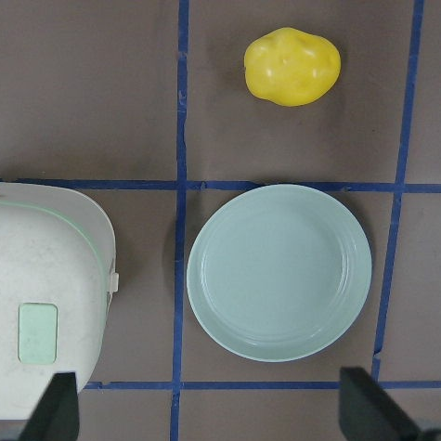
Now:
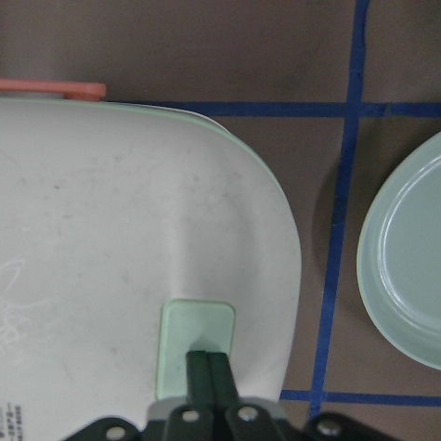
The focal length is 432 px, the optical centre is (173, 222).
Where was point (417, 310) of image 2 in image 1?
[234, 318]
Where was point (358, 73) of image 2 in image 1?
[182, 162]
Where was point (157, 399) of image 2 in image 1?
[18, 358]
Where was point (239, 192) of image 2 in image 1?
[56, 247]
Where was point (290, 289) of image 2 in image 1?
[88, 296]
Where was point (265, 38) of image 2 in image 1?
[121, 140]
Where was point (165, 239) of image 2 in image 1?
[18, 272]
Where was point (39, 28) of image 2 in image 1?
out of view
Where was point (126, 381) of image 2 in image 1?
[1, 349]
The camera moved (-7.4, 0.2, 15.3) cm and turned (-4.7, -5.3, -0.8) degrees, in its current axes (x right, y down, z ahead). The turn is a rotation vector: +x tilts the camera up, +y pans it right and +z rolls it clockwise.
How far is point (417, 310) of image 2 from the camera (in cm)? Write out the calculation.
Same point in image 1: (234, 318)
Lens distortion: small
Corrected for the turn = (234, 318) rotated by (4.7, 5.3, 0.8) degrees = (273, 284)
Disparity in x = 273 - 417 = -144 px
Pixels from centre = 273 - 173 = 100 px
Depth = (focal length * move right - pixels from centre * move ahead) / disparity = (432 * (-7.4) - 100 * 15.3) / (-144) = (-3196.8 - 1530) / (-144) = -4726.8 / (-144) = 32.8 cm
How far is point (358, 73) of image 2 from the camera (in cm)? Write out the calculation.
Same point in image 1: (182, 162)
Lens distortion: small
Corrected for the turn = (182, 162) rotated by (4.7, 5.3, 0.8) degrees = (224, 125)
Disparity in x = 224 - 358 = -134 px
Pixels from centre = 224 - 173 = 51 px
Depth = (focal length * move right - pixels from centre * move ahead) / disparity = (432 * (-7.4) - 51 * 15.3) / (-134) = (-3196.8 - 780.3) / (-134) = -3977.1 / (-134) = 29.7 cm
